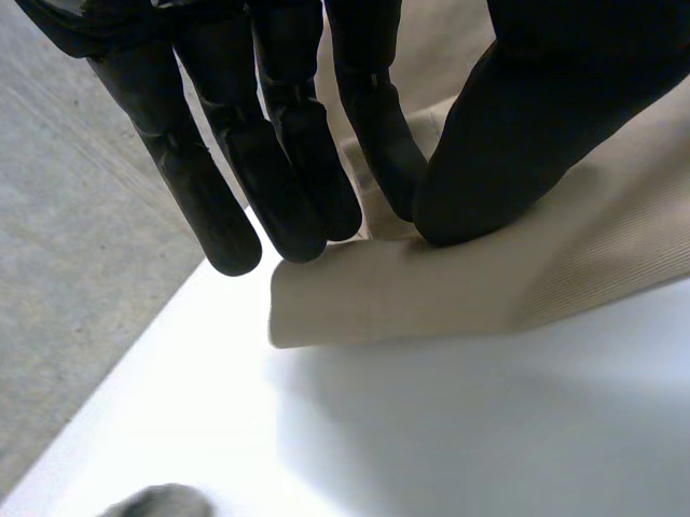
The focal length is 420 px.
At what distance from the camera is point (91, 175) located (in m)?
0.44

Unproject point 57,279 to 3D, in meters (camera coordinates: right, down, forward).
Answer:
(-0.283, 0.017, 0.412)

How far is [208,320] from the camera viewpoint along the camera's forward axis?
0.30 metres

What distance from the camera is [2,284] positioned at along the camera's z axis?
0.39 m

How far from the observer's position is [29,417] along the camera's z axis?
0.39 metres

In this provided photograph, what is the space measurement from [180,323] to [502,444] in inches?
12.59

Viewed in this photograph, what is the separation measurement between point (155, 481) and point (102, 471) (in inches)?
3.39

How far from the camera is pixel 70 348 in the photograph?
1.357 feet

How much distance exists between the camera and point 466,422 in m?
0.10

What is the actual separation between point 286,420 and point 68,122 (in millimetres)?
430

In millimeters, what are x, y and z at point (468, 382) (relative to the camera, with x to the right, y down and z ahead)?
(32, 32, 112)

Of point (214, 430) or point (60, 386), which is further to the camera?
point (60, 386)

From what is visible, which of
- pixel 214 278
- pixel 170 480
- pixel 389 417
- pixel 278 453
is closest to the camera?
pixel 389 417

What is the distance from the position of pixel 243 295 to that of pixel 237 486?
15.5 centimetres

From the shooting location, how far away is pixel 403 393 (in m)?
0.12

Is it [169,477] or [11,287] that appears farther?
[11,287]

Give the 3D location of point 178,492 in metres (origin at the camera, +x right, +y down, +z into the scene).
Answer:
(-0.059, 0.082, 0.148)

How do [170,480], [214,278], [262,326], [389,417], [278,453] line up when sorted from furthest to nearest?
[214,278] → [262,326] → [170,480] → [278,453] → [389,417]

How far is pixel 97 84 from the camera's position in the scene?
44.6 cm

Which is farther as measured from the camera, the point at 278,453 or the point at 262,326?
the point at 262,326

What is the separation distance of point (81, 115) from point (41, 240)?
13.6 cm

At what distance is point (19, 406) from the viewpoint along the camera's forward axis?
38.7 cm
